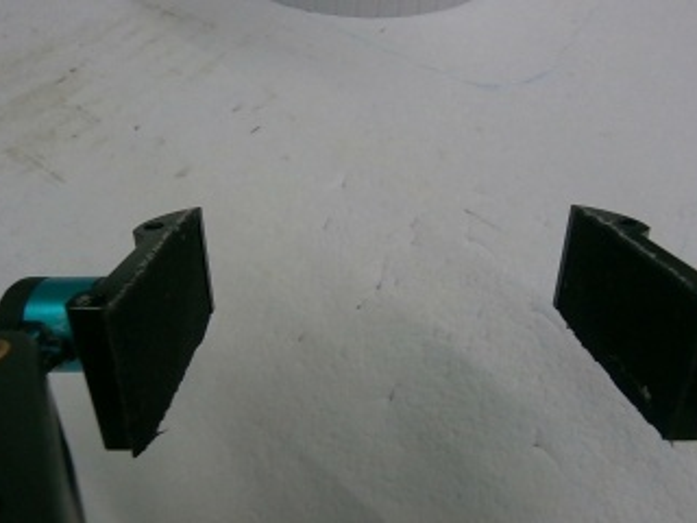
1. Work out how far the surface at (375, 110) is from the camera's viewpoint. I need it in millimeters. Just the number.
187
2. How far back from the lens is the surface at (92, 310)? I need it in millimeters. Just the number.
68
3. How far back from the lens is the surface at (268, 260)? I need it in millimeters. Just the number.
144
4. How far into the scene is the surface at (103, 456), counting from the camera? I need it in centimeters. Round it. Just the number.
11
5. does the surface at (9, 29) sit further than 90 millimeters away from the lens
Yes
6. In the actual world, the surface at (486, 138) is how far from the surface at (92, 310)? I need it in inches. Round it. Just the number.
6
